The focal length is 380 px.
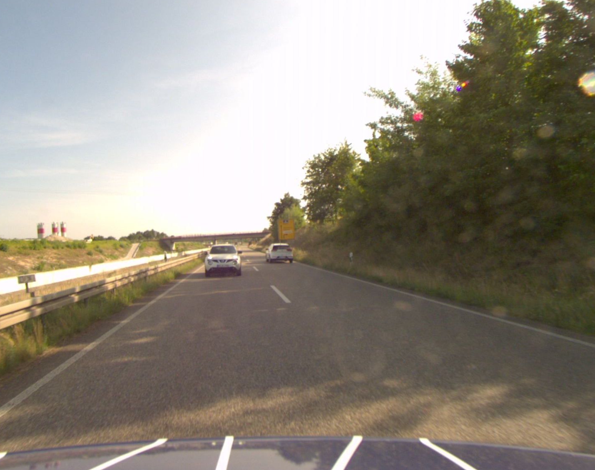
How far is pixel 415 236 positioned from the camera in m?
21.9

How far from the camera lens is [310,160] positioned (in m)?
54.5

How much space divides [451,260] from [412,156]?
5743 millimetres

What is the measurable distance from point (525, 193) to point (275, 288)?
9585 millimetres

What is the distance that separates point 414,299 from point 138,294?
26.4 ft

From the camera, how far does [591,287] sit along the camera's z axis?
1079 centimetres

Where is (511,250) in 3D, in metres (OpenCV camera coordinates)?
(7.37, 0.59, 15.15)

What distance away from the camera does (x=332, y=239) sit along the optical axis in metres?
40.9

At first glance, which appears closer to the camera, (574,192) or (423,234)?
(574,192)

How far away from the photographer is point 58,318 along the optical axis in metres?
6.08

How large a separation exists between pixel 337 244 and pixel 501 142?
2243 centimetres

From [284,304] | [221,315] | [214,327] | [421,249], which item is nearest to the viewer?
[214,327]

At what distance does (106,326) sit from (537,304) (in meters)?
9.24

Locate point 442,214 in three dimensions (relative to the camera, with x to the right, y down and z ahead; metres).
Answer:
(6.24, -0.88, 18.65)

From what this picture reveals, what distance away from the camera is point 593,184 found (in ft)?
39.4

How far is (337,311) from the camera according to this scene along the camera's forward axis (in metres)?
9.31

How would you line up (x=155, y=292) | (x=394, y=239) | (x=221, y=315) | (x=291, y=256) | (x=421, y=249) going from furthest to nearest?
(x=291, y=256)
(x=394, y=239)
(x=421, y=249)
(x=155, y=292)
(x=221, y=315)

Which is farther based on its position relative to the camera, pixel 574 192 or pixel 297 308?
pixel 574 192

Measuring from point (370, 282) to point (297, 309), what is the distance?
22.5 ft

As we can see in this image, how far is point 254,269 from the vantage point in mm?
22820

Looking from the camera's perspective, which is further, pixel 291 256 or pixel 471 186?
pixel 291 256

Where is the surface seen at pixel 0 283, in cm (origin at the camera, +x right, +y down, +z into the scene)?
(-3899, 629, 4325)

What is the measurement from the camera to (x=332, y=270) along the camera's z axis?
71.4 ft
